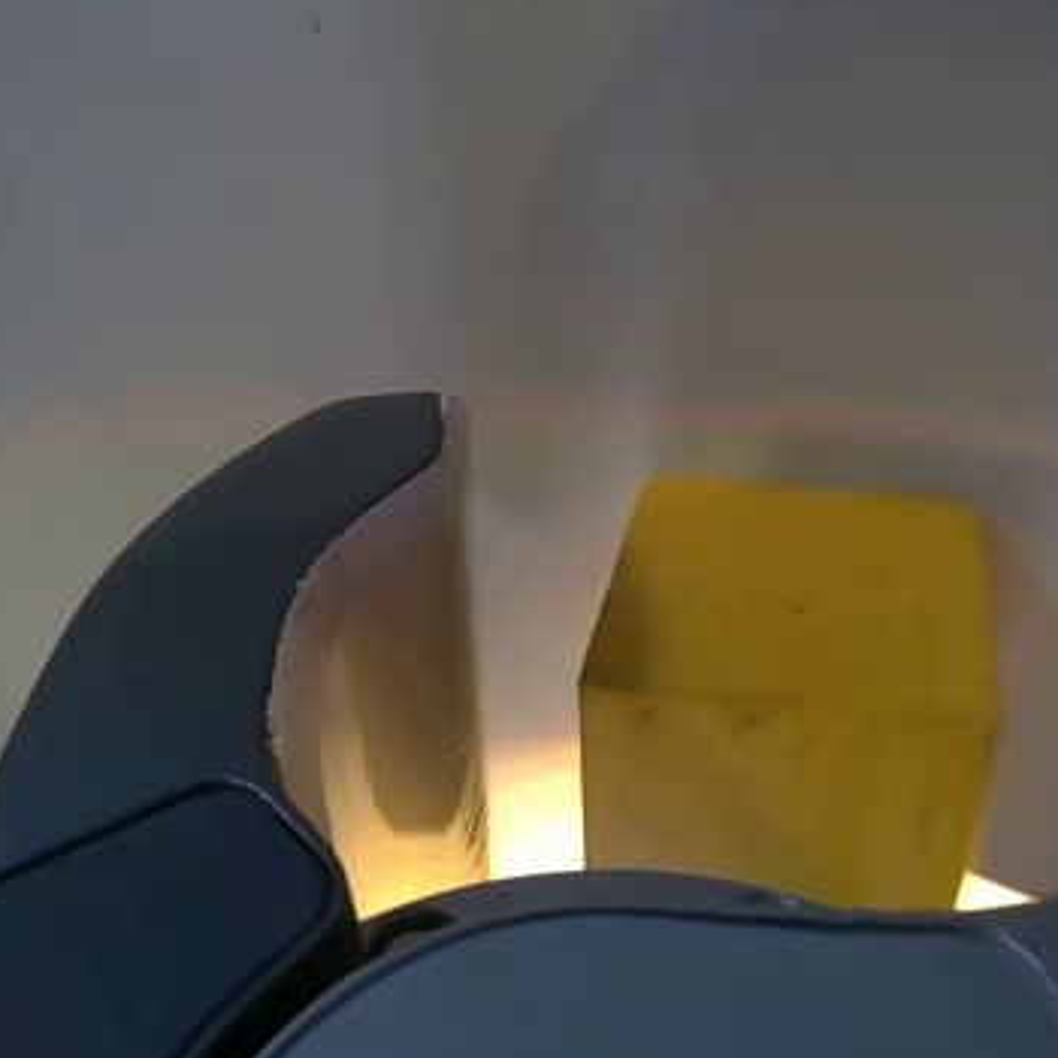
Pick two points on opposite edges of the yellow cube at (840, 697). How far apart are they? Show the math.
Physical span ≈ 3.8 cm
Opposite edges: (585, 675), (991, 711)
Apparent span = sqrt((991 - 585)^2 + (711 - 675)^2) = 408 px
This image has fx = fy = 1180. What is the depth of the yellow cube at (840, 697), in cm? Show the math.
Distance = focal length * physical span / apparent span = 1180 * 3.8 / 408 = 11.0 cm
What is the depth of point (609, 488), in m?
0.153
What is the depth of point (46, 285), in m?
0.161
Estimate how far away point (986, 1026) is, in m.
0.054
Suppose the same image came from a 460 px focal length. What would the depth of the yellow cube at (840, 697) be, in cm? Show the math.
Distance = focal length * physical span / apparent span = 460 * 3.8 / 408 = 4.3 cm
